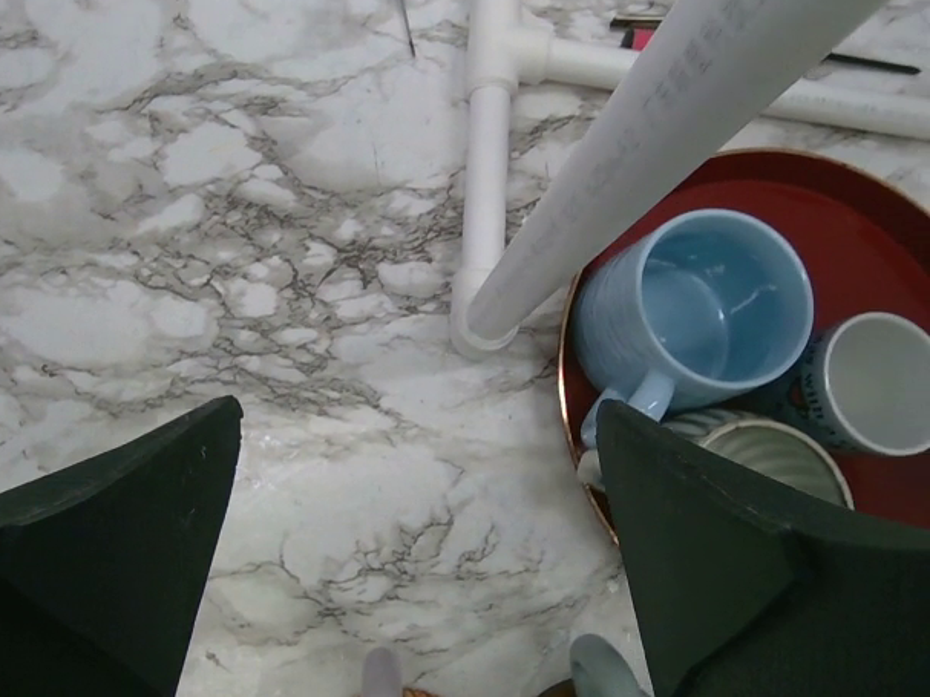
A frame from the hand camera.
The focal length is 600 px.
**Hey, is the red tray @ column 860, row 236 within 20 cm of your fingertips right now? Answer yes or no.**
no

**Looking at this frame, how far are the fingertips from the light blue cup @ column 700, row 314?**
About 277 mm.

